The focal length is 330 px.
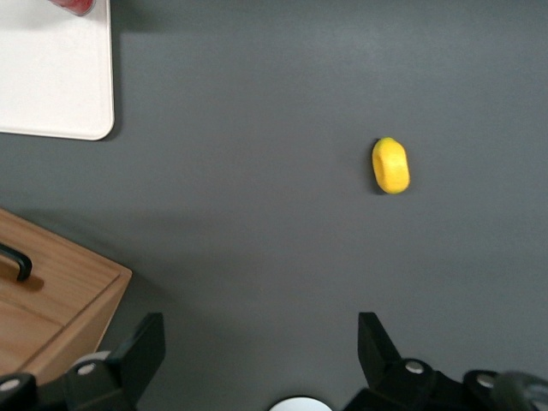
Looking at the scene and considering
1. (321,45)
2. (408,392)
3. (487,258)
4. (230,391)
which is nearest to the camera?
(408,392)

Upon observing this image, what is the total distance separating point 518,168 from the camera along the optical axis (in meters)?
0.527

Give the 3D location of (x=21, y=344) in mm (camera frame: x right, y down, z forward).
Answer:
(-270, 147, 345)

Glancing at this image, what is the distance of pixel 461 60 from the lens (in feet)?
1.580

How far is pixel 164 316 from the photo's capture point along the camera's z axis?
23.03 inches

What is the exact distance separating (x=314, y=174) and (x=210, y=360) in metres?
0.396

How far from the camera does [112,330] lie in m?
0.591

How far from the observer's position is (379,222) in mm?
546

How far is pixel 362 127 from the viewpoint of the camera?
504 millimetres

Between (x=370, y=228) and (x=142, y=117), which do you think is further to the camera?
(x=370, y=228)

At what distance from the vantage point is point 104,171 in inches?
20.22

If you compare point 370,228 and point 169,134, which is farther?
point 370,228

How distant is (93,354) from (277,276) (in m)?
0.336

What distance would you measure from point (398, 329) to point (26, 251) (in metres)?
0.618

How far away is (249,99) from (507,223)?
1.553 feet

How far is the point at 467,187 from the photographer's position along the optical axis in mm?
534

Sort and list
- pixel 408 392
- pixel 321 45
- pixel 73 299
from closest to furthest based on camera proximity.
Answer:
pixel 408 392 < pixel 73 299 < pixel 321 45

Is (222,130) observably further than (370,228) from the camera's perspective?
No

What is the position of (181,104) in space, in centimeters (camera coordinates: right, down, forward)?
(-14.4, -15.0, 48.9)

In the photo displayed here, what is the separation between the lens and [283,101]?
491 mm

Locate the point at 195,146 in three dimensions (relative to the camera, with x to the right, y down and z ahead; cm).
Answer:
(-12.6, -9.1, 50.6)

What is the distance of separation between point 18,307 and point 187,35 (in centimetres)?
40.8

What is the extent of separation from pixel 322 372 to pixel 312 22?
0.599 meters
